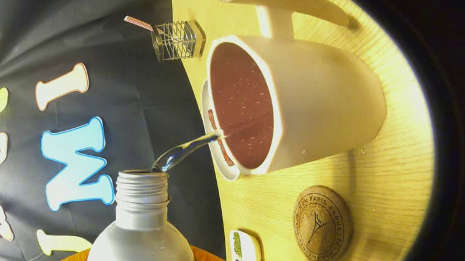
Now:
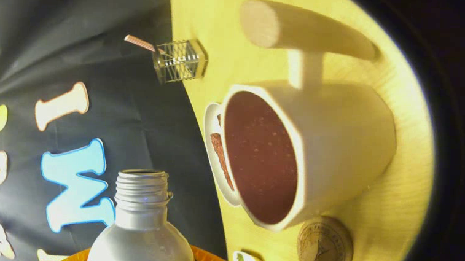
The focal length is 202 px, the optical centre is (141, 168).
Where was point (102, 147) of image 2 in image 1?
[102, 124]
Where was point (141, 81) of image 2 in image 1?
[140, 61]
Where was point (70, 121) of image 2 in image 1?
[70, 101]
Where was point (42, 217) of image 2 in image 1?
[41, 196]
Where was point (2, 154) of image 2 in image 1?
[2, 135]
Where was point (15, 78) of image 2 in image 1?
[16, 61]
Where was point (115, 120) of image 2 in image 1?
[114, 98]
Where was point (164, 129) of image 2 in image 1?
[163, 108]
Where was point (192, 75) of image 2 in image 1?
[190, 54]
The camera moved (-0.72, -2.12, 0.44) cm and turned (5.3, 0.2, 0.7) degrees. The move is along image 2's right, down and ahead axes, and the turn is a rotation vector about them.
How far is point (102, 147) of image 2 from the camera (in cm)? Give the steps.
Match in image 1: (102, 124)
Lens distortion: too large to triangulate
Depth ≈ 69.1 cm
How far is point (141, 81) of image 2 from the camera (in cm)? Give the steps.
Match in image 1: (140, 61)
Lens distortion: too large to triangulate
Depth ≈ 70.5 cm
